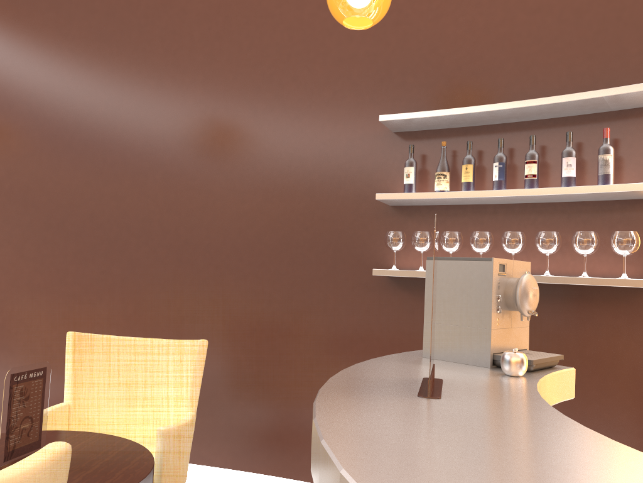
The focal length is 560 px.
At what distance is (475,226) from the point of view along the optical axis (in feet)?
10.2

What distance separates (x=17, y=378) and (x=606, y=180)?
101 inches

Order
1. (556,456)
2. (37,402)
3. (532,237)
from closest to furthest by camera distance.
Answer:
(556,456), (37,402), (532,237)

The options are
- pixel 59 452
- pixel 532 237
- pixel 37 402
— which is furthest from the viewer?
pixel 532 237

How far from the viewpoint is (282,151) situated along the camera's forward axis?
11.9 ft

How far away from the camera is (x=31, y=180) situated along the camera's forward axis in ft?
12.9

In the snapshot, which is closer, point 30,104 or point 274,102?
point 274,102

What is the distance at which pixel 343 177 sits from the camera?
3465 mm

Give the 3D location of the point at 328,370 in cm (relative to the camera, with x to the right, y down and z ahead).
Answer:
(4, 79, 341)

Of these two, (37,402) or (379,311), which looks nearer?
(37,402)

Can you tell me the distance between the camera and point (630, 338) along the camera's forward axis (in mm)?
2636

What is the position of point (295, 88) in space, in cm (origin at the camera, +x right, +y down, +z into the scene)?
(-17, -99, 362)

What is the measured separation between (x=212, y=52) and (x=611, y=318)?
9.60 feet

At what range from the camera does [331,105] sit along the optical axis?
3529mm

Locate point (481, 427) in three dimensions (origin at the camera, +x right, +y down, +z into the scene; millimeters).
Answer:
(287, 334, 1001)

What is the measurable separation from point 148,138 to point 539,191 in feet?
8.42

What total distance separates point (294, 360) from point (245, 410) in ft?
1.54

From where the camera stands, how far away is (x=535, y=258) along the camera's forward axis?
9.57ft

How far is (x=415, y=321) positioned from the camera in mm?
3215

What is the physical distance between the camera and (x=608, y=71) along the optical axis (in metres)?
2.79

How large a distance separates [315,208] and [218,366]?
1.21 metres

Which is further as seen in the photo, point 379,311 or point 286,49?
point 286,49

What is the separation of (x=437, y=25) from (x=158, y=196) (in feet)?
6.90
